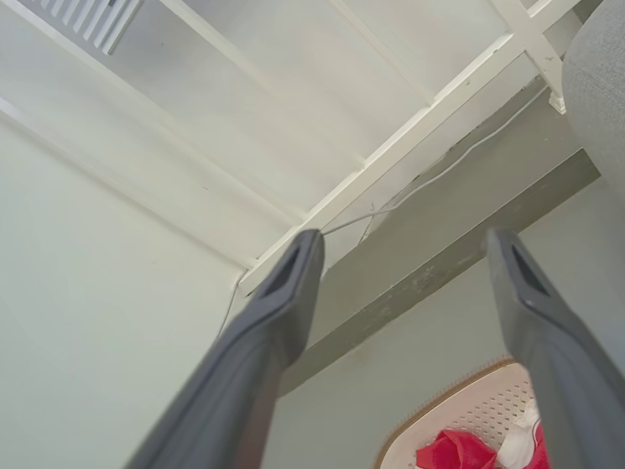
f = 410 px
[INFO] point (473, 336) depth from viewpoint: 68.8 cm
[INFO] farther from camera (point (114, 356) vs point (519, 307)): Point (114, 356)
[INFO] viewer distance to point (619, 257): 52.9 cm
[INFO] 3D distance between point (114, 356) and point (341, 127): 74.3 cm
[INFO] nearest to cam (point (262, 302)|point (341, 127)): Point (262, 302)
[INFO] range to point (157, 301): 103.1 cm
